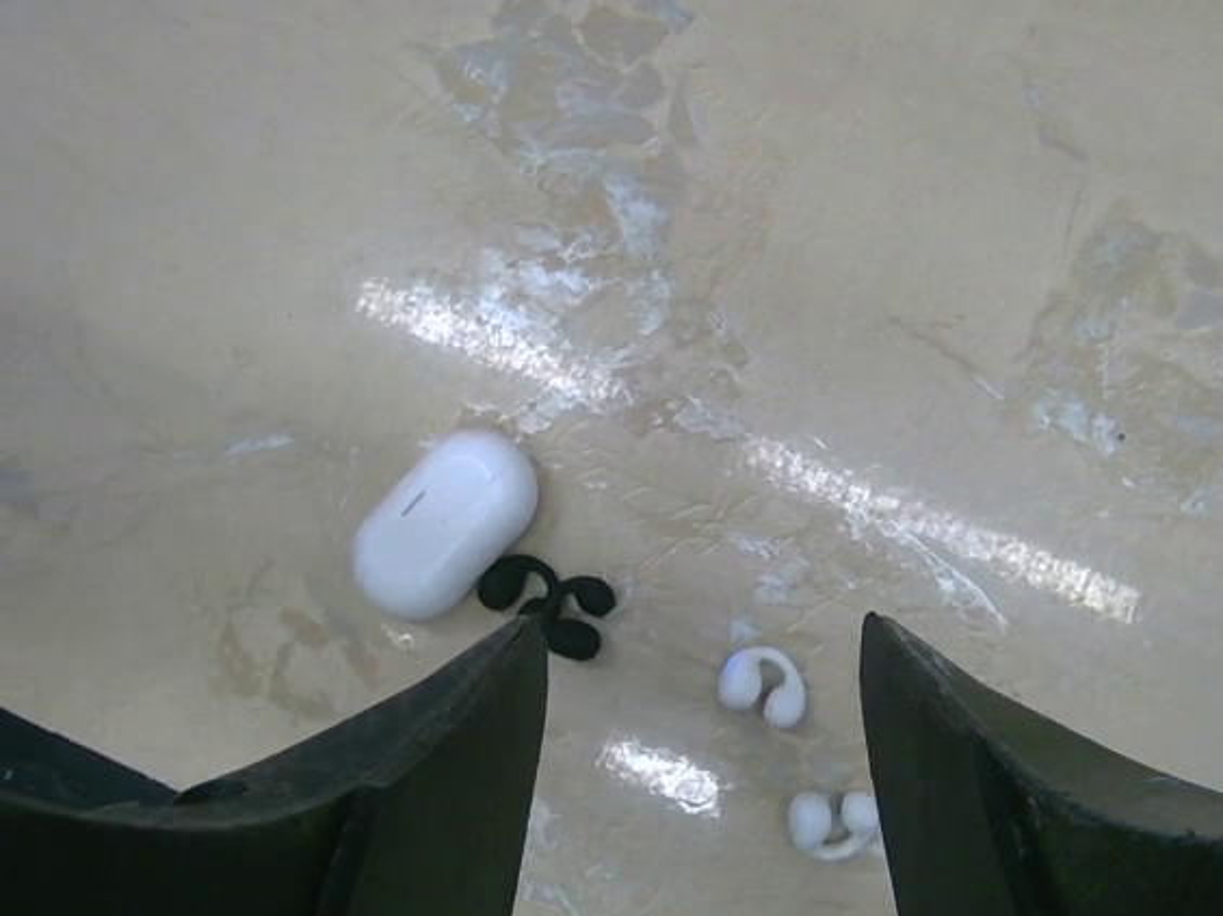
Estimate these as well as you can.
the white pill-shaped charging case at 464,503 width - 4 cm
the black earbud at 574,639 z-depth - 27 cm
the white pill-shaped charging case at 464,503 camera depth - 26 cm
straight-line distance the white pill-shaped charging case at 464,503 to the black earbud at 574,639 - 5 cm
